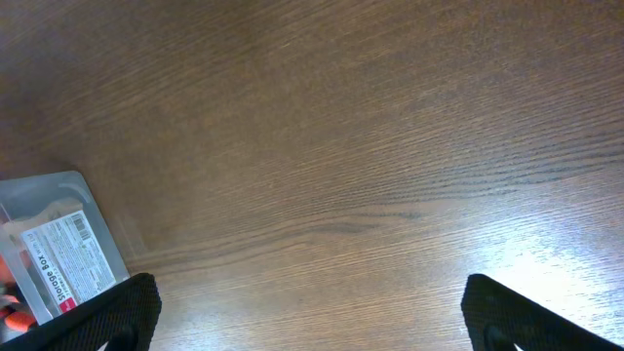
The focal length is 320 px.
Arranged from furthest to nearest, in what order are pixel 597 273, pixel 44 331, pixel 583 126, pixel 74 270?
pixel 74 270 > pixel 597 273 > pixel 583 126 > pixel 44 331

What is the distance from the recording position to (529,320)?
6.7 cm

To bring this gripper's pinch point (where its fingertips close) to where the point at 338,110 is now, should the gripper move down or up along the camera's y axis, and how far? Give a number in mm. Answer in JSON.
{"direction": "up", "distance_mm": 87}

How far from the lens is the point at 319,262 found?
11.71 inches

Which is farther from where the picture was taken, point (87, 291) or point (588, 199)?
point (87, 291)

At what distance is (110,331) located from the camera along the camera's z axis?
0.074 meters

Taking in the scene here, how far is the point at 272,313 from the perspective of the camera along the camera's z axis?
1.053 ft

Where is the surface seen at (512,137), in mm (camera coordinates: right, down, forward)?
(156, -28, 240)

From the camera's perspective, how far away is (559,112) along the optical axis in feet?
0.755

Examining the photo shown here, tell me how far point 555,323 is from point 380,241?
219 mm

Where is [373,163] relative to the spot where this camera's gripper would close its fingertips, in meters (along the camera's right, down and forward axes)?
(0.055, -0.044, 0.171)

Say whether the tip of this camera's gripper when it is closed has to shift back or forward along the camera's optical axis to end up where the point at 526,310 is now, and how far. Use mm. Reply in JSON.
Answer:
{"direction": "back", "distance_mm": 25}

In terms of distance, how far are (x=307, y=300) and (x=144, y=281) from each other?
24.4 cm

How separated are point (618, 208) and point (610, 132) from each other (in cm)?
5.9

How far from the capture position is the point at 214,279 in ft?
1.069

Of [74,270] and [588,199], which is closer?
[588,199]

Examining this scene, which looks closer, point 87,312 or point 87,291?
point 87,312

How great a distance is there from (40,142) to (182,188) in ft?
0.553

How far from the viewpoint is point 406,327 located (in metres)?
0.294

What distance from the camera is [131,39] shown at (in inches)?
11.19

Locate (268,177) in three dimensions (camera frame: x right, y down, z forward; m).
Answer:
(-0.037, 0.003, 0.288)

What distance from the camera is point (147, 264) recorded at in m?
0.339

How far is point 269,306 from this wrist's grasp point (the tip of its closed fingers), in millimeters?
249

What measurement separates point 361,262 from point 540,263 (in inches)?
5.75

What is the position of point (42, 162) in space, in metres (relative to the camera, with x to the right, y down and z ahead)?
(-0.287, -0.013, 0.336)

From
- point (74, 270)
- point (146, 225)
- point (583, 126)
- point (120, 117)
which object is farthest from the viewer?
point (146, 225)

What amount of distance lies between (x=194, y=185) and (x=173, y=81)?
3.86 inches
